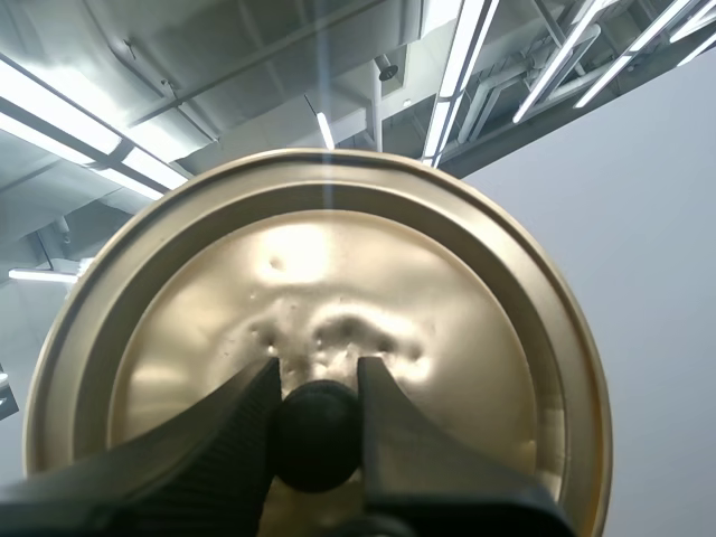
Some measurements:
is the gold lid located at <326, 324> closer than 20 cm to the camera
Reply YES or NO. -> YES
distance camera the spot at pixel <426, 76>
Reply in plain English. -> 328.0 cm, roughly.
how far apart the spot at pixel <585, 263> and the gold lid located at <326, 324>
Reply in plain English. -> Around 44.8 cm.
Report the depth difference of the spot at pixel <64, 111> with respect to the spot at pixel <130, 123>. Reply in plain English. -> Depth difference is -130.7 cm.
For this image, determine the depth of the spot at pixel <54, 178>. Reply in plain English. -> 243.2 cm from the camera.
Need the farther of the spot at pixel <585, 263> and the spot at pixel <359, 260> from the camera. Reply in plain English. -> The farther one is the spot at pixel <585, 263>.
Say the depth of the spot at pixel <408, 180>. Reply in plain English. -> The depth is 14.9 cm.
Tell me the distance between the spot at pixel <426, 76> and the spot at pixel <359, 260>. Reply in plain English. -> ~347.9 cm
